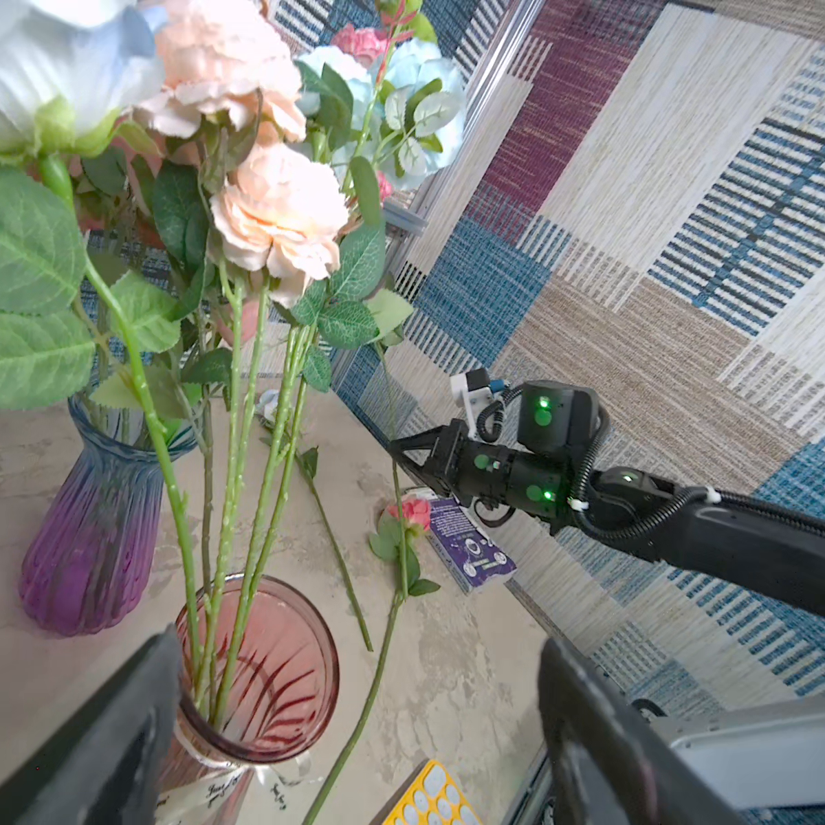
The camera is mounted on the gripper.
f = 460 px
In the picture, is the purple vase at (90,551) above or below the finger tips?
In the picture, the purple vase at (90,551) is above the finger tips.

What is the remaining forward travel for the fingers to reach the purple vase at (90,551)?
Approximately 8.9 in.

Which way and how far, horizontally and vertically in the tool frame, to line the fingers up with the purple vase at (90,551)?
Move the gripper 8.5 in to the left and 7.3 in down.

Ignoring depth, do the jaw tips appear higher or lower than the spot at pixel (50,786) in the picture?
In the picture, the jaw tips appear higher than the spot at pixel (50,786).

